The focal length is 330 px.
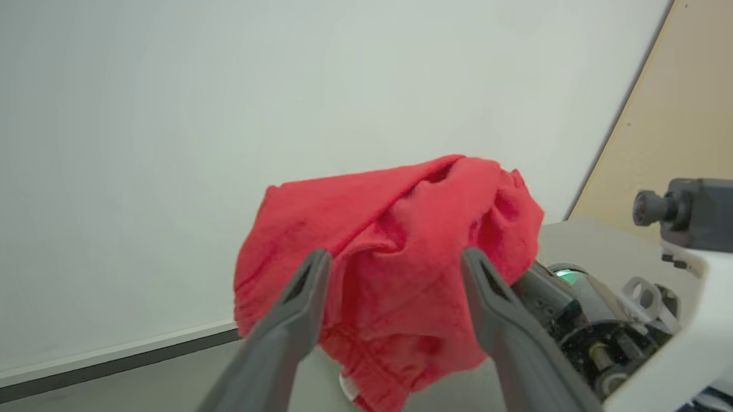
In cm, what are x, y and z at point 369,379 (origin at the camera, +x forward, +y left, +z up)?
(15.3, -0.1, -8.6)

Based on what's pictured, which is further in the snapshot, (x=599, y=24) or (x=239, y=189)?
(x=599, y=24)

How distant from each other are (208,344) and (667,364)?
32.04 inches

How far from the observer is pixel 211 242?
0.64m

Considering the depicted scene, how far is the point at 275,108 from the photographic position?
2.010ft

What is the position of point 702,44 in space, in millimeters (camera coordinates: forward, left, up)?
(1082, -1224, 600)

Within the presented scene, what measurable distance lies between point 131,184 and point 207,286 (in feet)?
0.82

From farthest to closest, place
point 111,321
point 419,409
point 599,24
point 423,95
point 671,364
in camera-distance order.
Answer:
1. point 599,24
2. point 423,95
3. point 111,321
4. point 419,409
5. point 671,364

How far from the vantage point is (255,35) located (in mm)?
549

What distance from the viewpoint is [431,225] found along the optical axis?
0.423ft

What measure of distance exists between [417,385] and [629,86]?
1834 millimetres

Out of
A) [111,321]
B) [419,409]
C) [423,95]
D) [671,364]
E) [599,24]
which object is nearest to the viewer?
[671,364]

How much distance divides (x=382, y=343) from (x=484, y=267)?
3.13 inches

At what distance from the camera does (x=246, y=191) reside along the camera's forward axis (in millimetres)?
644

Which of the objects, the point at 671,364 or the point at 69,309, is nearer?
the point at 671,364

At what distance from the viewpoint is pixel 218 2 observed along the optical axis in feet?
1.65

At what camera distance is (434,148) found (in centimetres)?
88.0

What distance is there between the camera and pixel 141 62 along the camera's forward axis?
0.48m

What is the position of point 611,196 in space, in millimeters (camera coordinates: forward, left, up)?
(1373, -1105, 46)

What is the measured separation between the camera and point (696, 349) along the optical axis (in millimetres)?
104

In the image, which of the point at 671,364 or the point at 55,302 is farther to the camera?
the point at 55,302

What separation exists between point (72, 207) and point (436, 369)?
59.8 cm

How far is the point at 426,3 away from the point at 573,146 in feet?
3.36
